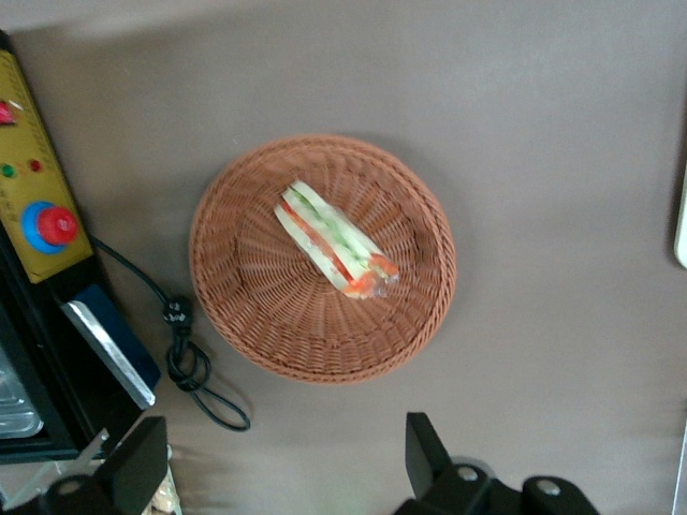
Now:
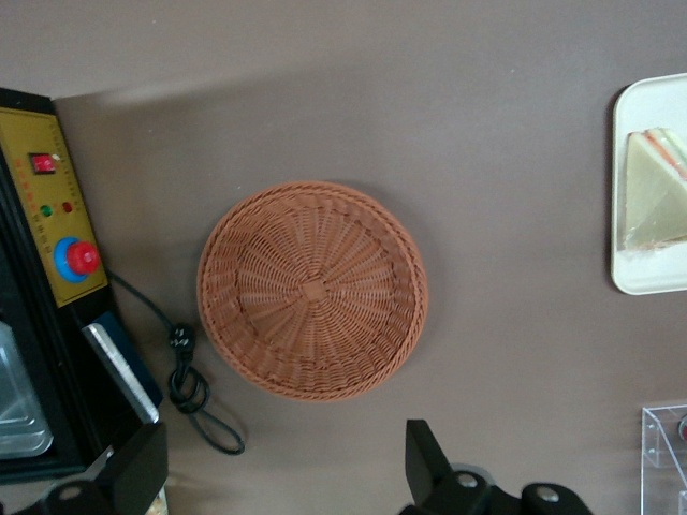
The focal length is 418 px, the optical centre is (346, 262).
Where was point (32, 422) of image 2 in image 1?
[20, 401]
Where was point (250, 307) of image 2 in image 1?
[252, 280]
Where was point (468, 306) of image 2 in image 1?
[500, 281]
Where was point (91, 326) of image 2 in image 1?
[72, 304]
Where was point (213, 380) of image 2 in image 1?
[214, 355]
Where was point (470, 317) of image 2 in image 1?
[502, 293]
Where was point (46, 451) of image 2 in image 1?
[37, 432]
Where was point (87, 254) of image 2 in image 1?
[63, 222]
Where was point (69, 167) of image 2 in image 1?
[35, 118]
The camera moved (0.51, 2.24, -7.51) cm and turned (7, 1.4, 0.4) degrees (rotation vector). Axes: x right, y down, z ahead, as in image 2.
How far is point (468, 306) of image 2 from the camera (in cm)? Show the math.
Same point in image 1: (500, 281)
Lens distortion: small
Corrected for the turn = (500, 281) rotated by (-7, -1.4, -0.4) degrees = (491, 331)
Shift in y = 331 - 306 = 25 px
Pixels from centre = 331 - 262 = 69 px
Depth = (focal length * move down - pixels from centre * move ahead) / shift = (418 * 2.24 - 69 * (-7.51)) / 25 = (936.32 - (-518.19)) / 25 = 1454.51 / 25 = 58.2 cm
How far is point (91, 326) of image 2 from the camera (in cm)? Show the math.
Same point in image 1: (72, 304)
Lens distortion: small
Corrected for the turn = (72, 304) rotated by (-7, -1.4, -0.4) degrees = (52, 360)
Shift in x = 52 - 91 = -39 px
Pixels from centre = 52 - 346 = -294 px
Depth = (focal length * move right - pixels from centre * move ahead) / shift = (418 * 0.51 - (-294) * (-7.51)) / (-39) = (213.18 - 2207.94) / (-39) = -1994.76 / (-39) = 51.1 cm
